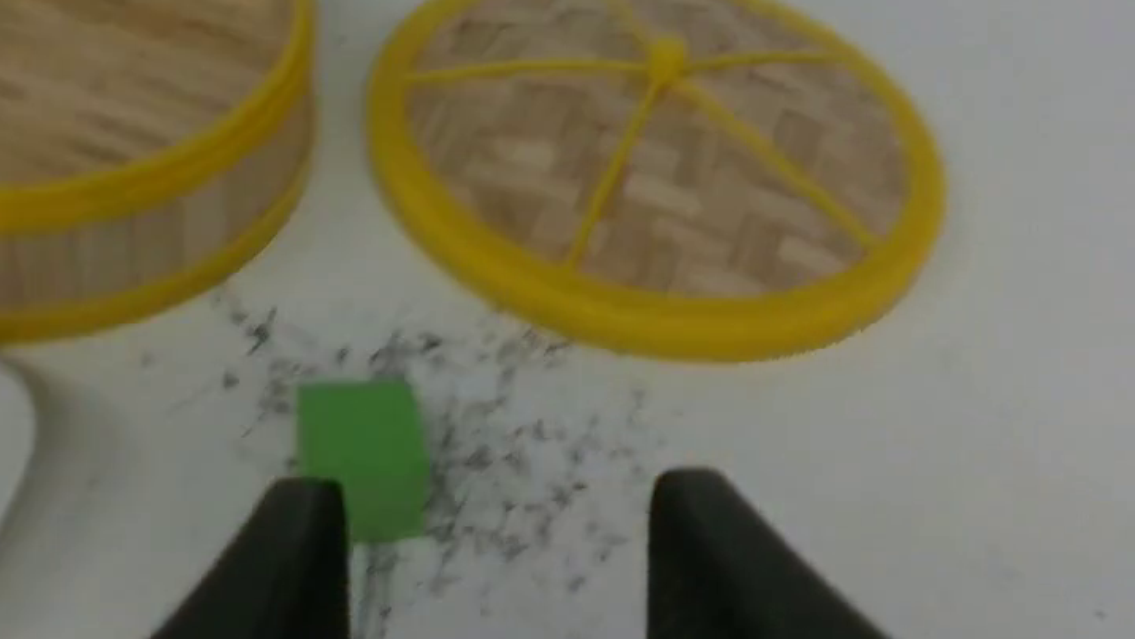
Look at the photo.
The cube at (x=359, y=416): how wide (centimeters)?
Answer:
3.6 centimeters
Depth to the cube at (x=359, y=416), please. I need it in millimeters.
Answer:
411 millimeters
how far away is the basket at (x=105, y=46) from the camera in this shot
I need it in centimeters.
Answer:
54.0 centimeters
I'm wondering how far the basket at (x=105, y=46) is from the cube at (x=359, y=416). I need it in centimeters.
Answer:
20.4 centimeters
